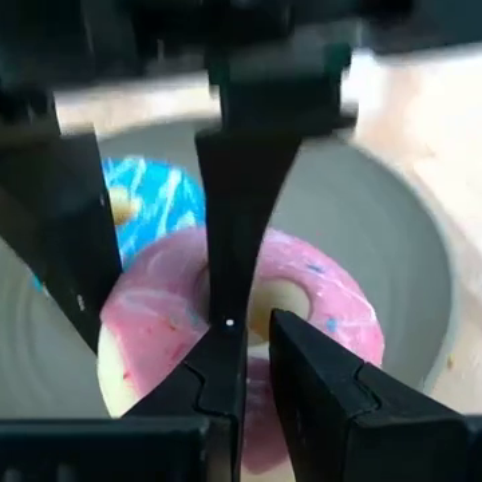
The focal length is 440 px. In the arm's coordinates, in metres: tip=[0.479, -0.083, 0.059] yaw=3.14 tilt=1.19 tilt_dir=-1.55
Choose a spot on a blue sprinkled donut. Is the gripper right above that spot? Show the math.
Blue sprinkled donut: pixel (149, 201)
Going straight down, the gripper lands at: (252, 432)
Error right in the picture ≈ -0.040 m
Error up in the picture ≈ 0.089 m
Picture right, in the arm's axes = (cos(yaw), sin(yaw)) = (cos(3.14), sin(3.14)) = (-1.000, 0.002)
Picture up, in the arm's axes = (-sin(yaw), cos(yaw)) = (-0.002, -1.000)
Move = error right · picture right + error up · picture up = -0.040 · (-1.000, 0.002) + 0.089 · (-0.002, -1.000) = (0.040, -0.089) m
New position = tip + move = (0.479, -0.083) + (0.040, -0.089) = (0.519, -0.172) m
Length of the move = √(0.040² + (-0.089)²) = 0.098 m
Lined up (within 0.02 m)? 0.098 ≥ 0.02, so no
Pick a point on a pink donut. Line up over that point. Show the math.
Pink donut: pixel (316, 295)
Going straight down, the gripper lands at: (252, 432)
Error right in the picture ≈ 0.019 m
Error up in the picture ≈ 0.013 m
Picture right, in the arm's axes = (cos(yaw), sin(yaw)) = (cos(3.14), sin(3.14)) = (-1.000, 0.002)
Picture up, in the arm's axes = (-sin(yaw), cos(yaw)) = (-0.002, -1.000)
Move = error right · picture right + error up · picture up = 0.019 · (-1.000, 0.002) + 0.013 · (-0.002, -1.000) = (-0.019, -0.013) m
New position = tip + move = (0.479, -0.083) + (-0.019, -0.013) = (0.460, -0.096) m
Length of the move = √((-0.019)² + (-0.013)²) = 0.023 m
Lined up to begin with (within 0.02 m)? 0.023 ≥ 0.02, so no
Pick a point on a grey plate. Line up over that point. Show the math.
Grey plate: pixel (396, 228)
Going straight down, the gripper lands at: (252, 432)
Error right in the picture ≈ 0.070 m
Error up in the picture ≈ 0.079 m
Picture right, in the arm's axes = (cos(yaw), sin(yaw)) = (cos(3.14), sin(3.14)) = (-1.000, 0.002)
Picture up, in the arm's axes = (-sin(yaw), cos(yaw)) = (-0.002, -1.000)
Move = error right · picture right + error up · picture up = 0.070 · (-1.000, 0.002) + 0.079 · (-0.002, -1.000) = (-0.070, -0.079) m
New position = tip + move = (0.479, -0.083) + (-0.070, -0.079) = (0.409, -0.162) m
Length of the move = √((-0.070)² + (-0.079)²) = 0.106 m
Lined up to begin with (within 0.02 m)? 0.106 ≥ 0.02, so no
